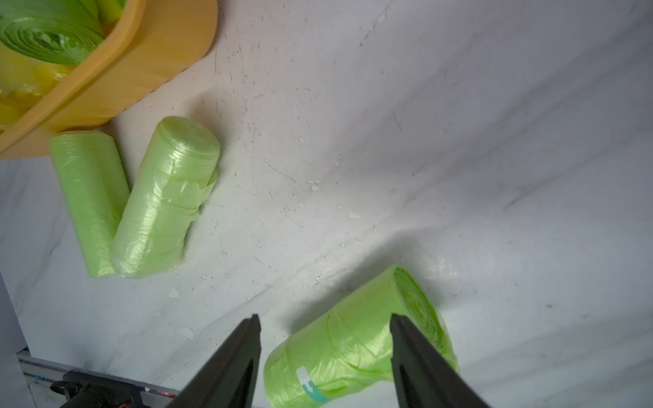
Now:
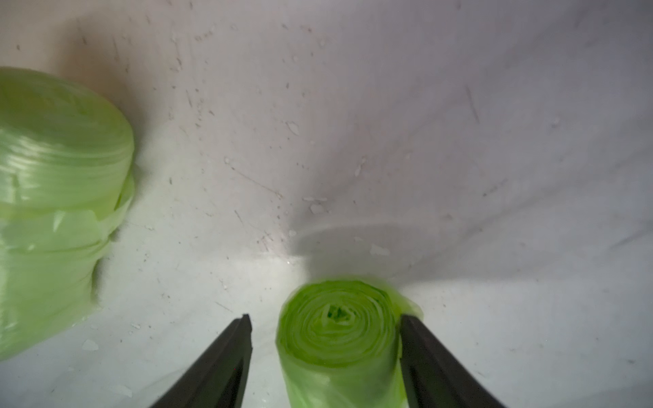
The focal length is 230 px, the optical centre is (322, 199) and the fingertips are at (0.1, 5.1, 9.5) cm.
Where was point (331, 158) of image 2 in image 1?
[322, 156]
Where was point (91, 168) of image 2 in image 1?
[202, 160]
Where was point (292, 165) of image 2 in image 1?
[301, 161]
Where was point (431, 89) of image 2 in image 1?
[373, 114]
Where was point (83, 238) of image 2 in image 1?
[190, 202]
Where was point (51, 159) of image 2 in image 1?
[188, 153]
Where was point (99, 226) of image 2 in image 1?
[198, 195]
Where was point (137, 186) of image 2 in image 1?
[218, 178]
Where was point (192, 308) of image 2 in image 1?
[239, 262]
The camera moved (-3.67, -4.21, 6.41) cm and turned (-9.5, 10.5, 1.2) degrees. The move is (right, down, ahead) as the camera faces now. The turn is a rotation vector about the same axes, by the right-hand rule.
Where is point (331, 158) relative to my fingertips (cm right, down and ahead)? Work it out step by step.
In image 1: (322, 156)
Lens distortion: small
Corrected for the turn = (322, 156) rotated by (9.5, -10.5, -1.2) degrees = (277, 114)
Shift in x = 277 - 331 = -54 px
Pixels from centre = 277 - 322 = -45 px
Depth = (focal length * move right - pixels from centre * move ahead) / shift = (230 * (-3.67) - (-45) * 6.41) / (-54) = (-844.1 - (-288.45)) / (-54) = -555.65 / (-54) = 10.3 cm
Right of the camera = (x - centre x) * depth / focal length = (331 - 322) * 10.3 / 230 = 0.4 cm
Down from the camera = (y - centre y) * depth / focal length = (158 - 199) * 10.3 / 230 = -1.8 cm
From the fingertips = (right, down, depth) - fingertips = (0.4, -1.8, 10.3) - (0.1, 5.1, 9.5) = (0.3, -6.9, 0.8) cm
Between the fingers? no
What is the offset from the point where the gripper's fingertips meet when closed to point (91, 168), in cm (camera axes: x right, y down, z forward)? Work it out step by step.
In image 1: (202, 160)
Lens distortion: small
Corrected for the turn = (202, 160) rotated by (9.5, -10.5, -1.2) degrees = (133, 115)
Shift in y = 115 - 168 = -53 px
Pixels from centre = 115 - 199 = -84 px
Depth = (focal length * move down - pixels from centre * move ahead) / shift = (230 * (-4.21) - (-84) * 6.41) / (-53) = (-968.3 - (-538.44)) / (-53) = -429.86 / (-53) = 8.1 cm
Right of the camera = (x - centre x) * depth / focal length = (91 - 322) * 8.1 / 230 = -8.1 cm
Down from the camera = (y - centre y) * depth / focal length = (168 - 199) * 8.1 / 230 = -1.1 cm
From the fingertips = (right, down, depth) - fingertips = (-8.1, -1.1, 8.1) - (0.1, 5.1, 9.5) = (-8.2, -6.2, -1.4) cm
Between the fingers? no
